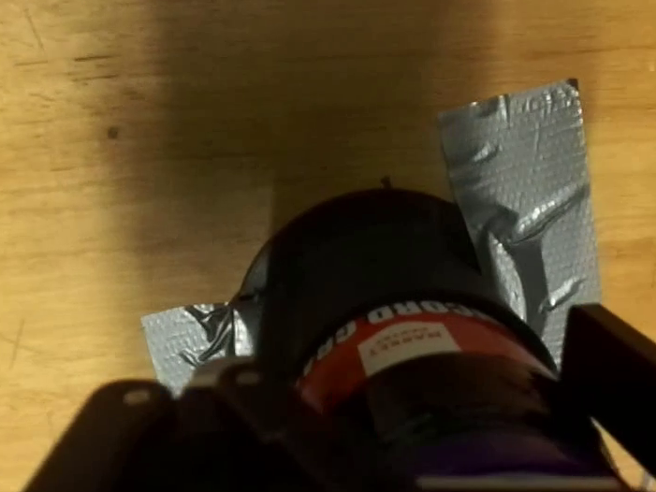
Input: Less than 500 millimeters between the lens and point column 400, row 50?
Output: yes
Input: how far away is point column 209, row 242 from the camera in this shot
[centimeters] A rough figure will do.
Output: About 23 centimeters.
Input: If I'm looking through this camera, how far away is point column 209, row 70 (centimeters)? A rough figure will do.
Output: The depth is 22 centimeters.
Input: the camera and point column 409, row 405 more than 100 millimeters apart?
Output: yes
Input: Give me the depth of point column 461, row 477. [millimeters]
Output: Around 120 millimeters.
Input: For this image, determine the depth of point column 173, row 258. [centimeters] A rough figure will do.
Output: 23 centimeters from the camera.
